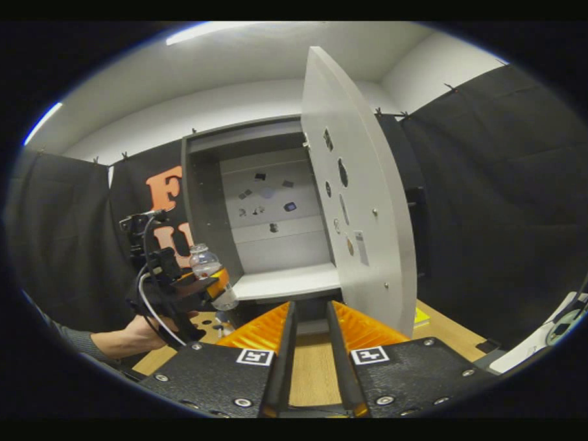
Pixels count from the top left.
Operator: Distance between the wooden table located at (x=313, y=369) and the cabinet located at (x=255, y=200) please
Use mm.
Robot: Around 785 millimeters
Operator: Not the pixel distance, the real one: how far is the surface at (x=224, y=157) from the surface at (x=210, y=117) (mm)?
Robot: Around 1290 millimeters
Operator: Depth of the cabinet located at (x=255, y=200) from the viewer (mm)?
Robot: Around 870 millimeters
